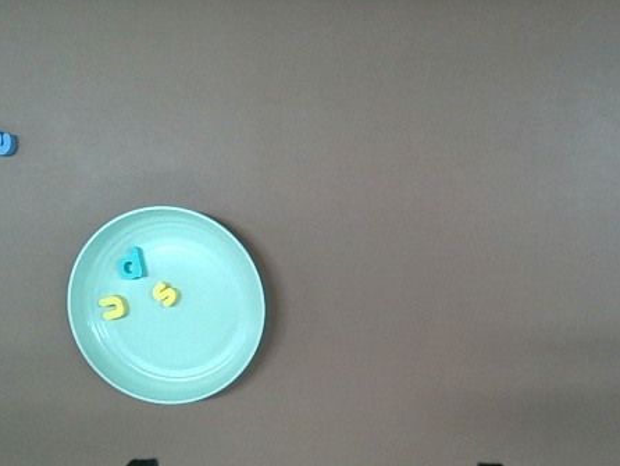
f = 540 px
Compared to 40cm, is the blue plate near (177, 354) wider? Write 1 for yes and 0 for no.
0
At what distance from the camera does the blue plate near (177, 354) appear (centimeters)? A rough figure will do. Just the number.
56
